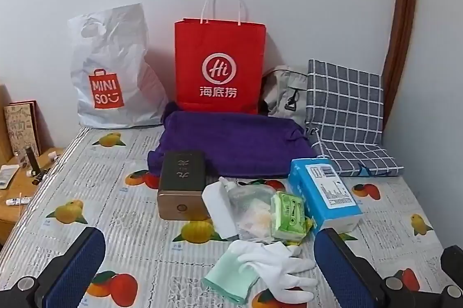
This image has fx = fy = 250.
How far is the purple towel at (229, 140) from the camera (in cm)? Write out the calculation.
Actual span ≈ 35.3 cm
Edge pixels: (160, 139), (307, 142)
Apparent span = √((307 − 160)² + (142 − 139)²) = 147 px
Distance from the camera = focal length × actual span ÷ apparent span = 250 × 35.3 ÷ 147 = 60.0 cm
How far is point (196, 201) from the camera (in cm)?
40.0
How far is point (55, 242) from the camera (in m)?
0.35
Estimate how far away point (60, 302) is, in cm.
6.3
